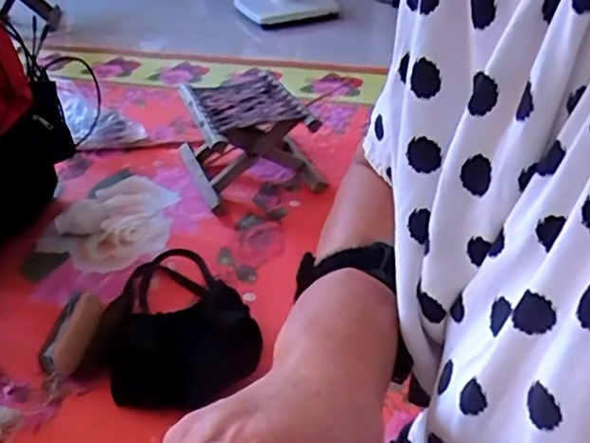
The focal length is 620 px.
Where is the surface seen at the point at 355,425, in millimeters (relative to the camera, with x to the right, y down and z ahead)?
(23, 77, 233)

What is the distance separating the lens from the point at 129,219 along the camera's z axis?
117.1 centimetres

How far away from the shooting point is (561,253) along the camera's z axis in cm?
20.8

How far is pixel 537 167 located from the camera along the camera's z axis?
22.4 centimetres

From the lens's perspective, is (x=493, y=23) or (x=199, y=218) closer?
(x=493, y=23)

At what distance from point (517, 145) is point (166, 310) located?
81.6 centimetres

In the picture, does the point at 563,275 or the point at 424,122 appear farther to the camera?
the point at 424,122

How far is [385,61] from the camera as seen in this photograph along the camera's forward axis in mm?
2612

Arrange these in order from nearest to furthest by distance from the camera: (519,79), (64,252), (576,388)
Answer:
1. (576,388)
2. (519,79)
3. (64,252)

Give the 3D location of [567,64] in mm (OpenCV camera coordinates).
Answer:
(88, -50, 201)

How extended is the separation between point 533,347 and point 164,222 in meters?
1.024

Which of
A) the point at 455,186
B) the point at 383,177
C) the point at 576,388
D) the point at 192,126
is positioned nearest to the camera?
the point at 576,388

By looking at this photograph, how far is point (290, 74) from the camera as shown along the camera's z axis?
170.6cm

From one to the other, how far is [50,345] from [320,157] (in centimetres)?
72.6

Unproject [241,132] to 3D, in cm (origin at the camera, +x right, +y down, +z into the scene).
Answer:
(-10.1, -16.8, 115.9)

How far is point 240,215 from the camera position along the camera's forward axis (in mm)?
1190

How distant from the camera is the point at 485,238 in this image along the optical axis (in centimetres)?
25.2

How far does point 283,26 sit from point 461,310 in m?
2.119

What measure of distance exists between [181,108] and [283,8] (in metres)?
0.882

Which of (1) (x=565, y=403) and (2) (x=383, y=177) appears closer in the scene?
(1) (x=565, y=403)

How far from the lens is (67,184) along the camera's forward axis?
125.7 cm

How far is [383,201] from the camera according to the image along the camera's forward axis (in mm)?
385

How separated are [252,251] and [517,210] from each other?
2.908ft
